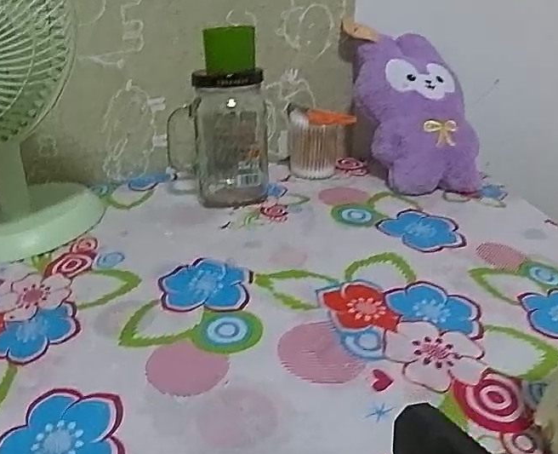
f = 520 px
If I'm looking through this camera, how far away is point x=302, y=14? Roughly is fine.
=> 63 cm
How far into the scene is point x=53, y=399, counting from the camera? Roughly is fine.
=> 29 cm
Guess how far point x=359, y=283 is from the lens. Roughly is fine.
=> 41 cm
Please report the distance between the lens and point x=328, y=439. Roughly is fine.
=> 26 cm
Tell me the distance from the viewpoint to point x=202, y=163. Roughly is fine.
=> 53 cm
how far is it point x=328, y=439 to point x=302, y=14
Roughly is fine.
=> 54 cm
